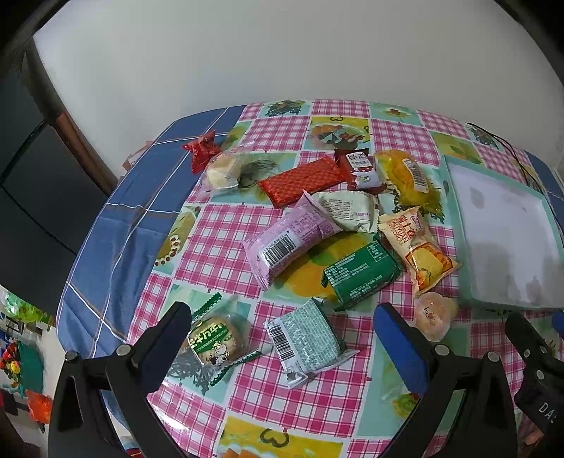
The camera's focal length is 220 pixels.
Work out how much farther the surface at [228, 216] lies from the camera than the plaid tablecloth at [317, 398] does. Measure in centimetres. 13.3cm
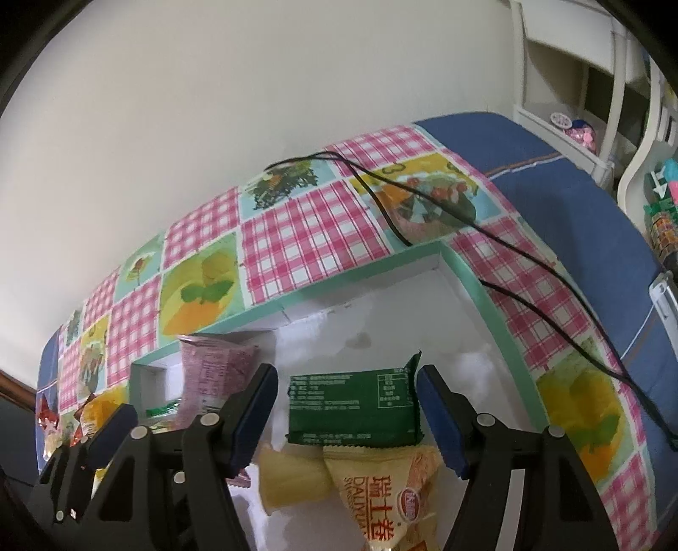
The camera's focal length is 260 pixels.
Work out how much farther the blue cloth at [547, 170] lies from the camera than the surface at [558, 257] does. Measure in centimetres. 5.1cm
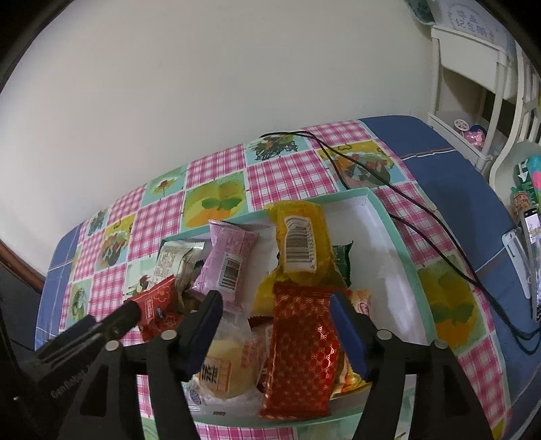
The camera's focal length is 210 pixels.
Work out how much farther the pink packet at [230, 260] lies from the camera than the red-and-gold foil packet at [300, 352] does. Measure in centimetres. 7.5cm
